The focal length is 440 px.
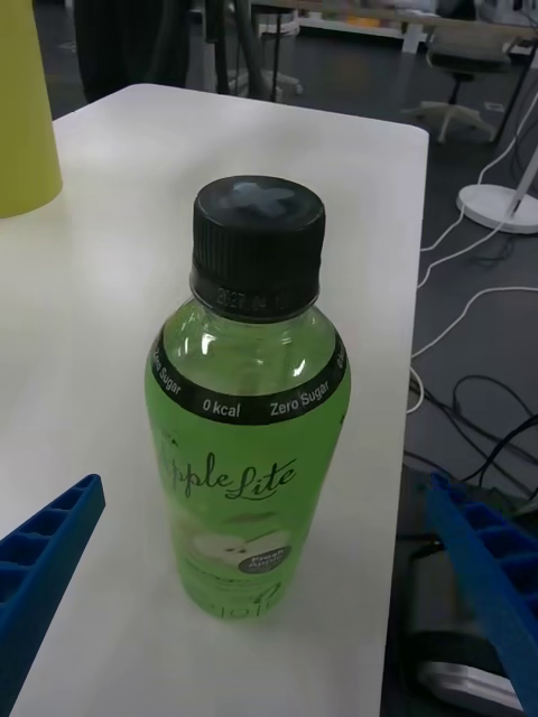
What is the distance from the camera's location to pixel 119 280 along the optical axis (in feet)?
1.389

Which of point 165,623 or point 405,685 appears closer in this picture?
point 165,623

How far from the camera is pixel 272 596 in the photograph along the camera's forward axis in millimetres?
210

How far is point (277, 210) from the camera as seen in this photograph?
9.6 cm

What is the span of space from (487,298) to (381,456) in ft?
5.669

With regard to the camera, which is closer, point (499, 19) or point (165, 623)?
point (165, 623)

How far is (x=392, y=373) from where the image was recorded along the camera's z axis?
0.364 m

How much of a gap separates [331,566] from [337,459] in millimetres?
72

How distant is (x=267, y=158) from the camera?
67.2 centimetres

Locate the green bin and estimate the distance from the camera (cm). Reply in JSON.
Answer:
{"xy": [24, 100], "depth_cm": 44.3}

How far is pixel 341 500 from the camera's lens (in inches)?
10.96

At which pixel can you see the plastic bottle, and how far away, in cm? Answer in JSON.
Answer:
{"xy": [251, 448], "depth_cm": 11.6}

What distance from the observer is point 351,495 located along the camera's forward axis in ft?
0.922

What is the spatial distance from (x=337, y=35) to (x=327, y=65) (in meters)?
1.481

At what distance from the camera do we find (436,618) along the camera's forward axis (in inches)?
22.65

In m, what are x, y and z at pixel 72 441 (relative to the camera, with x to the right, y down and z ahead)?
(-0.130, 0.054, 0.293)

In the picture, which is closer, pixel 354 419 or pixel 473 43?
pixel 354 419

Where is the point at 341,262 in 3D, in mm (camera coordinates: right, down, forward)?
(81, -107, 478)

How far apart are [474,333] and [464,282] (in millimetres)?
337
